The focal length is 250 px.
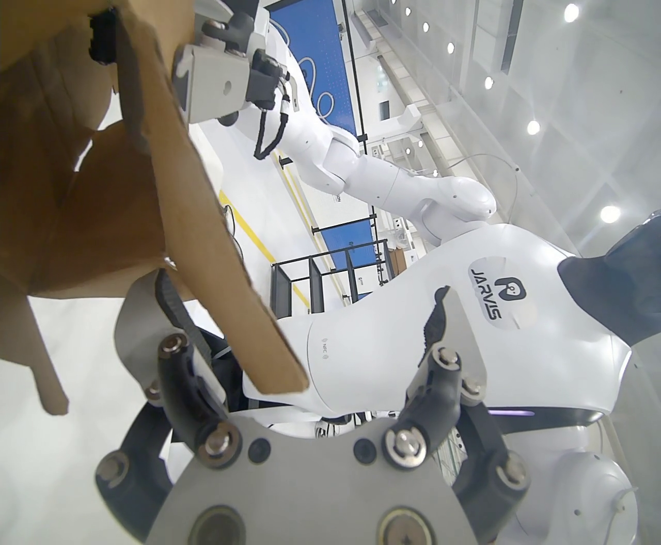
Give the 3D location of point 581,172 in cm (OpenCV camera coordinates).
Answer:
(319.5, -126.2, 270.6)

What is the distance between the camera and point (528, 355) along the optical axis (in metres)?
0.267

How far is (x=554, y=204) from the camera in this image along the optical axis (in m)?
3.186

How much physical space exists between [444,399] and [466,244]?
35.4cm

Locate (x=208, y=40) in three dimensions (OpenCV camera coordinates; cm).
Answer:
(-3.9, -8.7, 8.5)

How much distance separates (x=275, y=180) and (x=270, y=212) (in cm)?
60.0

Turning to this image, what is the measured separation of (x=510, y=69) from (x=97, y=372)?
512.1 cm

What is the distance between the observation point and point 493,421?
0.242 ft

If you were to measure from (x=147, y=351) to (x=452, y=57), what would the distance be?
6.013 metres

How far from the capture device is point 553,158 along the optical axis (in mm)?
3014

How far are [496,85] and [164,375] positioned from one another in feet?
17.311

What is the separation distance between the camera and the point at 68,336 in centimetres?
23.4

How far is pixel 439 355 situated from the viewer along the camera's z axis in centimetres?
8.4

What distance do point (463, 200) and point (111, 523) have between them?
0.640m

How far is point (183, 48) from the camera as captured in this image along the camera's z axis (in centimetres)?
6.6

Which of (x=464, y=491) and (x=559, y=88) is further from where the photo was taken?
(x=559, y=88)

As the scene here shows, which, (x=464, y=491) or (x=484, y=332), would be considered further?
(x=484, y=332)

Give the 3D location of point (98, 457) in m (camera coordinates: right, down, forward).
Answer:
(-0.224, 0.185, 0.232)

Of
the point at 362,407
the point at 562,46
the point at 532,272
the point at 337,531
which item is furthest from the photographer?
the point at 562,46

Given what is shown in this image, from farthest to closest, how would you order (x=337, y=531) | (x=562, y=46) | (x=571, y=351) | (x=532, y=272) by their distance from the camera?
(x=562, y=46)
(x=532, y=272)
(x=571, y=351)
(x=337, y=531)

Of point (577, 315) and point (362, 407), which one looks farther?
point (362, 407)

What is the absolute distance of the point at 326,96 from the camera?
2733 millimetres

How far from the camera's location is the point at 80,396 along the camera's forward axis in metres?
0.232
